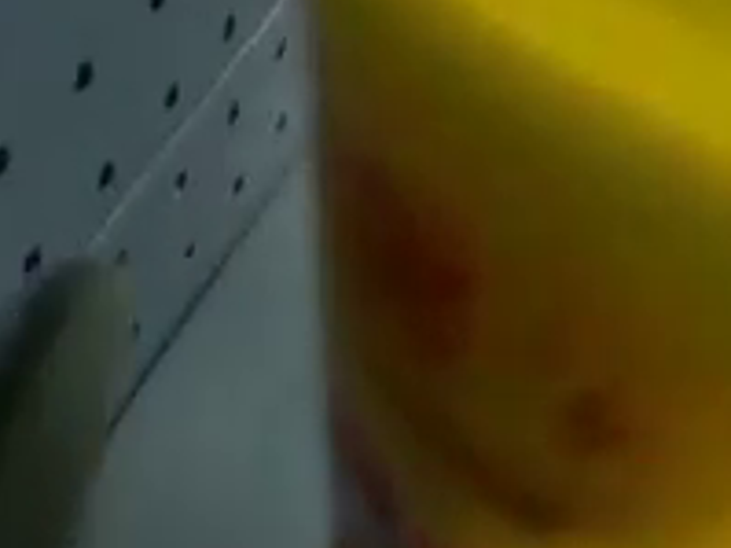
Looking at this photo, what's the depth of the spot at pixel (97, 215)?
approx. 10.5 in

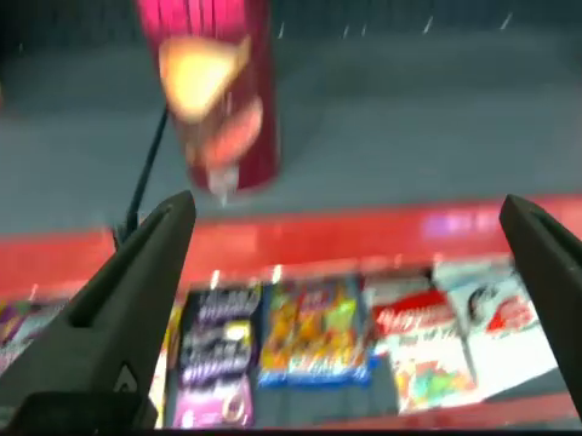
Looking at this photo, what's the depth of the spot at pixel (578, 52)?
approx. 16.2 in

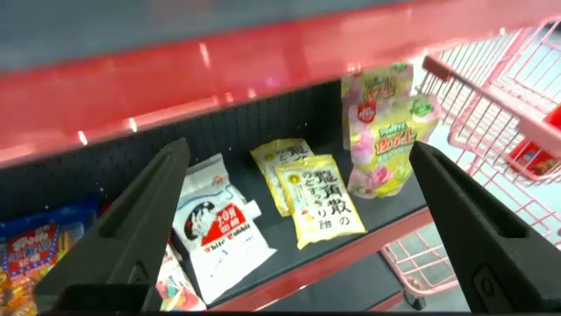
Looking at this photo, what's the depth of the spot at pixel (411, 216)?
approx. 22.6 in

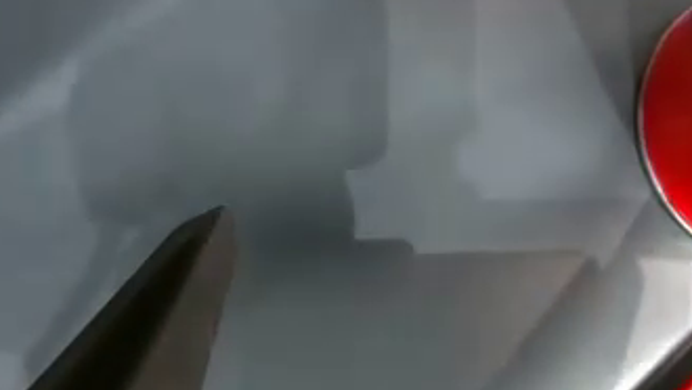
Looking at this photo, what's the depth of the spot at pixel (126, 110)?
approx. 6.9 in

